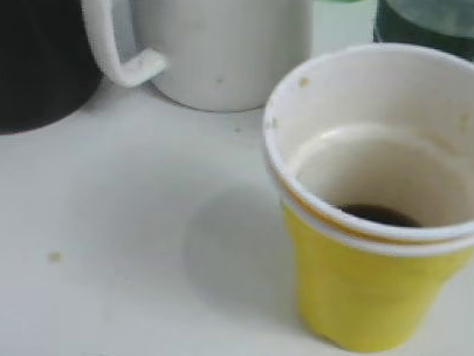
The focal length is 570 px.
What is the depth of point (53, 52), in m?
0.258
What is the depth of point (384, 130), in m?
0.190
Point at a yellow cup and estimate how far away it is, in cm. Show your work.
Pixel: (370, 279)
Edge pixels: (296, 264), (472, 65)
Size in the image = √((472 − 296)² + (264 − 65)²) = 266 px
Real size ≈ 7.7 cm
Depth = focal length × real size ÷ size in the image = 570 × 7.7 ÷ 266 = 16.5 cm
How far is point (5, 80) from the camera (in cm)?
25.5
